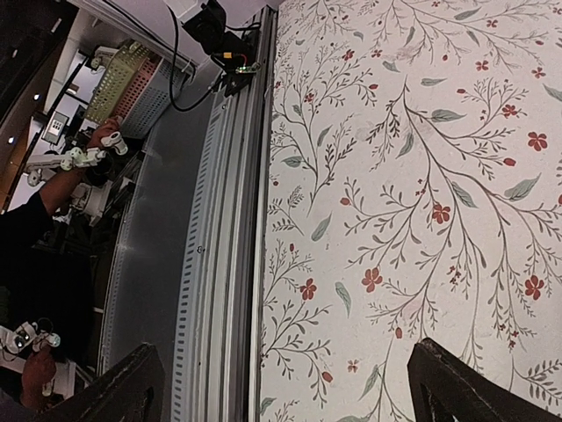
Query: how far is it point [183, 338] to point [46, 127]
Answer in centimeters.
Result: Approximately 353.3 cm.
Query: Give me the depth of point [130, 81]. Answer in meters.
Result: Roughly 0.728 m.
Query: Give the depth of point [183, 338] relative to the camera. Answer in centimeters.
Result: Around 36.5 cm.
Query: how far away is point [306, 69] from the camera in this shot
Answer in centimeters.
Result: Somewhere near 39.5 cm.
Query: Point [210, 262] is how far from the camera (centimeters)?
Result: 38.3 cm, roughly.
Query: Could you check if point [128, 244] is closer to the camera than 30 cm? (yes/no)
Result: no
